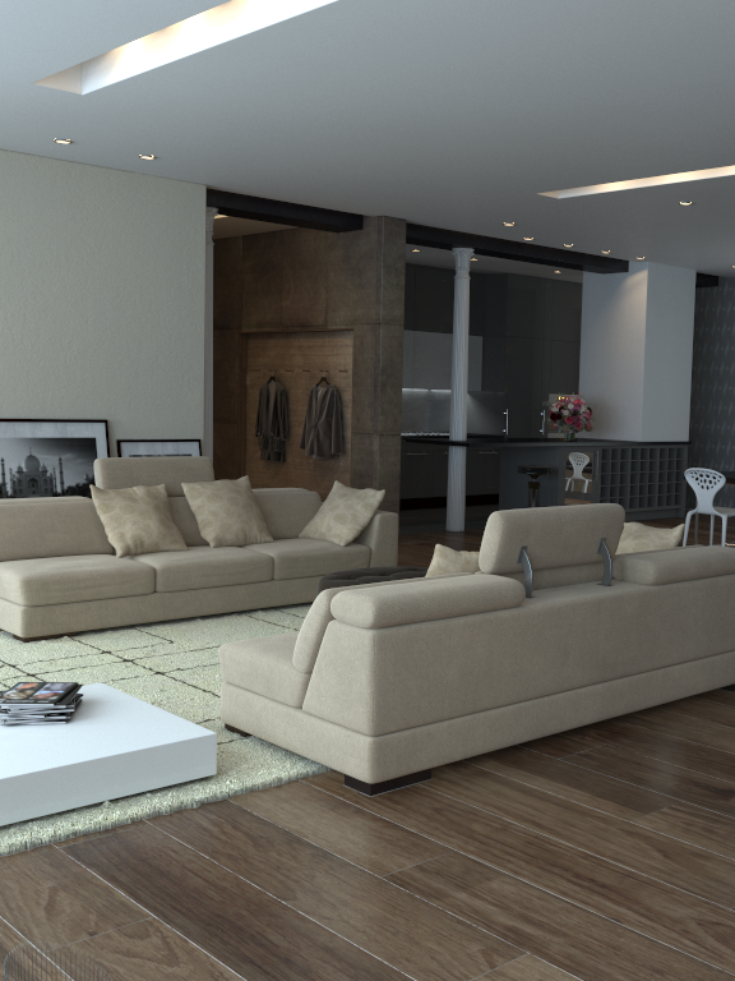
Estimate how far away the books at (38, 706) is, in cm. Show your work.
Endpoints: (3, 711), (81, 699)
True size ≈ 29.0 cm
Apparent size = √((81 − 3)² + (711 − 699)²) = 79 px
Focal length ≈ 1130 px
Distance = focal length × true size / apparent size = 1130 × 29.0 / 79 = 414.8 cm
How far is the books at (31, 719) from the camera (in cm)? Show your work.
Endpoints: (1, 721), (70, 717)
True size ≈ 25.3 cm
Apparent size = √((70 − 1)² + (721 − 717)²) = 69 px
Distance = focal length × true size / apparent size = 1130 × 25.3 / 69 = 414.3 cm
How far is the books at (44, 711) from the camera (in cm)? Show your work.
Endpoints: (0, 714), (81, 701)
True size ≈ 30.3 cm
Apparent size = √((81 − 0)² + (714 − 701)²) = 82 px
Distance = focal length × true size / apparent size = 1130 × 30.3 / 82 = 417.5 cm
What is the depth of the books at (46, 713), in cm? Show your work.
Endpoints: (1, 715), (81, 702)
True size ≈ 30.2 cm
Apparent size = √((81 − 1)² + (715 − 702)²) = 81 px
Distance = focal length × true size / apparent size = 1130 × 30.2 / 81 = 421.3 cm
